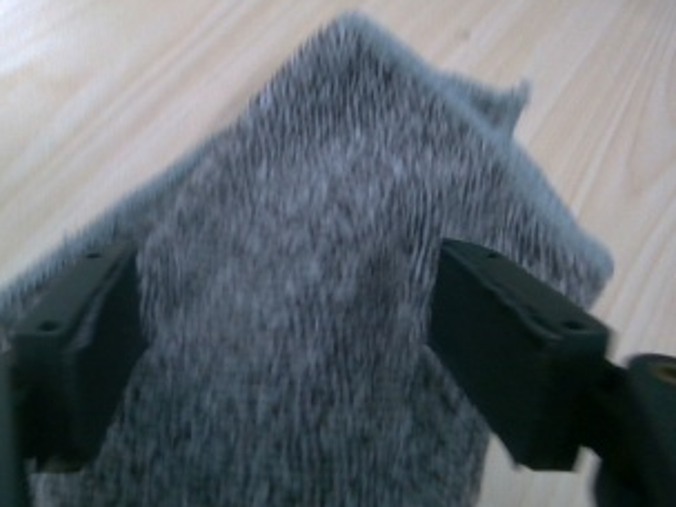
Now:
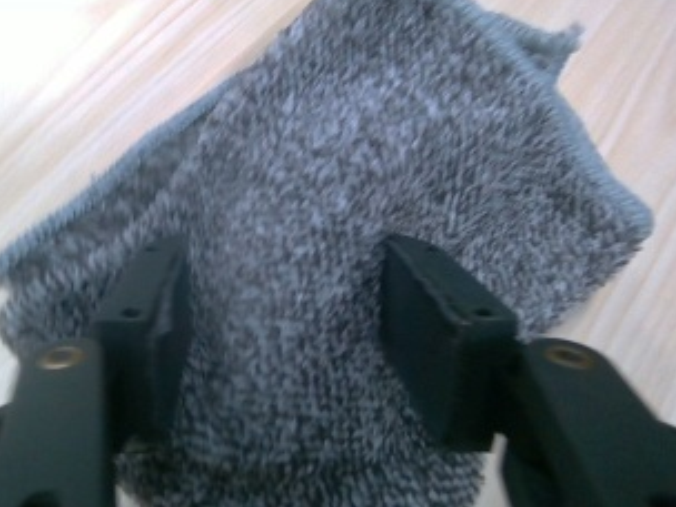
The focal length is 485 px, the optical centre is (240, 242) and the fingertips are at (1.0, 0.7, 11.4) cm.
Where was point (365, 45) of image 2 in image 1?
[331, 111]
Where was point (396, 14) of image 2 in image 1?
[358, 80]
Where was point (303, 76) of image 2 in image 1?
[274, 143]
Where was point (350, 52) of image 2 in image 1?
[317, 118]
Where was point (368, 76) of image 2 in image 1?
[335, 141]
